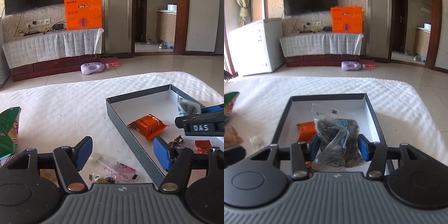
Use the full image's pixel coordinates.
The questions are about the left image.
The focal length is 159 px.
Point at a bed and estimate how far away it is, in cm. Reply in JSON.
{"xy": [60, 105], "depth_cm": 38.1}
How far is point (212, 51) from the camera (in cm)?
284.0
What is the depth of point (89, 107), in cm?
37.2
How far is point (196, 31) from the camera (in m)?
2.488
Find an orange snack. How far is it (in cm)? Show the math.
Pixel: (147, 126)
Opposite edges: (139, 118), (159, 134)
Span in the image = √((159 - 139)² + (134 - 118)²) = 26 px
Actual span ≈ 4.9 cm
Depth = focal length × actual span / span in the image = 159 × 4.9 / 26 = 30.0 cm
